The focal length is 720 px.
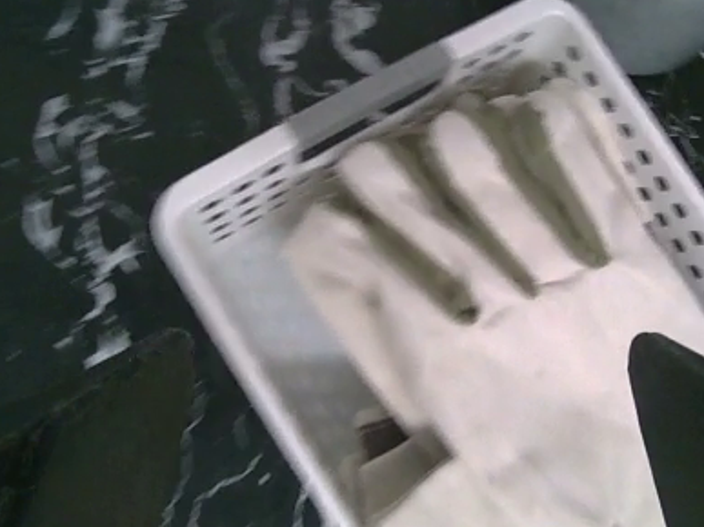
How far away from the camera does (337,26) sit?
39.5 cm

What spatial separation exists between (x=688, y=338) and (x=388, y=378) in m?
0.139

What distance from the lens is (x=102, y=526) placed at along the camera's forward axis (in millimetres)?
112

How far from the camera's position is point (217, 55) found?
15.13 inches

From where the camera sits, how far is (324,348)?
357 mm

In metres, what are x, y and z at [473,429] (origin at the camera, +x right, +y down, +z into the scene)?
(0.050, 0.068, 0.289)

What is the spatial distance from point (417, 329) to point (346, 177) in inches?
2.75

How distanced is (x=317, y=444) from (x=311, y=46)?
8.28 inches

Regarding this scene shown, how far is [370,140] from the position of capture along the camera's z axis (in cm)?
30.1

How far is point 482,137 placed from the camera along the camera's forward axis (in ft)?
0.979

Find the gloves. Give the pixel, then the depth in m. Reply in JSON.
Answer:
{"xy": [521, 308], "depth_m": 0.298}

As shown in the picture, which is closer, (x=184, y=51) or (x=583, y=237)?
(x=583, y=237)

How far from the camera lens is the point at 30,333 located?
34.9 cm

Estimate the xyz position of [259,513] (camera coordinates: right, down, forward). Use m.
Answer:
(-0.043, 0.119, 0.343)

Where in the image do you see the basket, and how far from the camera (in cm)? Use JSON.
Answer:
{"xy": [210, 226], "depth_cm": 31.8}

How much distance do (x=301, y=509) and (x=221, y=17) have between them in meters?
0.259

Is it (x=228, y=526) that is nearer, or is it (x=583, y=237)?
(x=583, y=237)

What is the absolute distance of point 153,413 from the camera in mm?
131

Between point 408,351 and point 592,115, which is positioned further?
point 592,115
